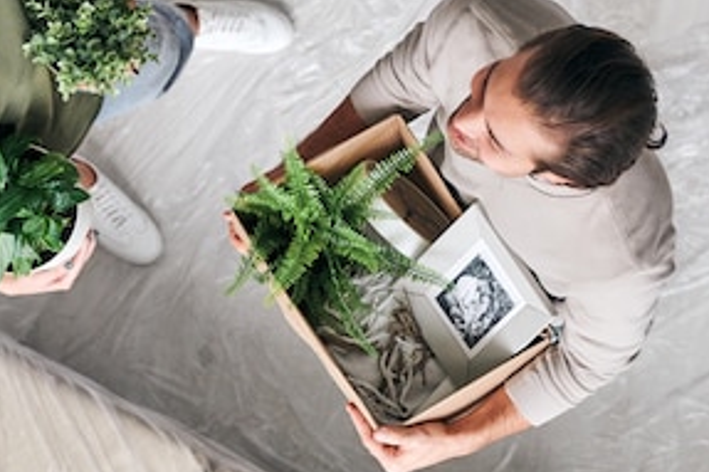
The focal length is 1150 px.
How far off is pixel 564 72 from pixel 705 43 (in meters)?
1.03

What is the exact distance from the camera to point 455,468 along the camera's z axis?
2.12 m

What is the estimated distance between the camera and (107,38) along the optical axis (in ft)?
5.37

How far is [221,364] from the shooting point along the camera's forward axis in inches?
86.5

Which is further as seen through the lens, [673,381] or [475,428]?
[673,381]

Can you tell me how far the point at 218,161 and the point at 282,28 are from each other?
29 cm

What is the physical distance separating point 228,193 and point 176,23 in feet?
1.22

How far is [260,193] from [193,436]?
57cm

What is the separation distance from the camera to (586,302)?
1.49m

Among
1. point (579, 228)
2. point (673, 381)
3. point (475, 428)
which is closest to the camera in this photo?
point (579, 228)

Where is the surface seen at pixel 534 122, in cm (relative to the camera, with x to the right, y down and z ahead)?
(20, -12, 125)

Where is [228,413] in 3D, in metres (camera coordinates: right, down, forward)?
(-0.23, 0.33, 2.18)

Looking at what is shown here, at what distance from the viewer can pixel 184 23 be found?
202 centimetres

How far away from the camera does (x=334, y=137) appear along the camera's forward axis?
5.70ft

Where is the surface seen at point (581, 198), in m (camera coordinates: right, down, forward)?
(0.28, -0.05, 1.39)

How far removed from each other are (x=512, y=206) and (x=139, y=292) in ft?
3.10

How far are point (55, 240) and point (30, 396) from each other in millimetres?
353

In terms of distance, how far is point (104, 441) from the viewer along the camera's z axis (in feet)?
6.28

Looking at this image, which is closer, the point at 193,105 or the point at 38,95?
the point at 38,95

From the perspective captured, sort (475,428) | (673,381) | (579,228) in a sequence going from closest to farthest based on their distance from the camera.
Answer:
1. (579,228)
2. (475,428)
3. (673,381)

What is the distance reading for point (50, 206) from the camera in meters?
1.69

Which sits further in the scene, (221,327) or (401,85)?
(221,327)

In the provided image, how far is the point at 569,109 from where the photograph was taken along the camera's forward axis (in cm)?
124
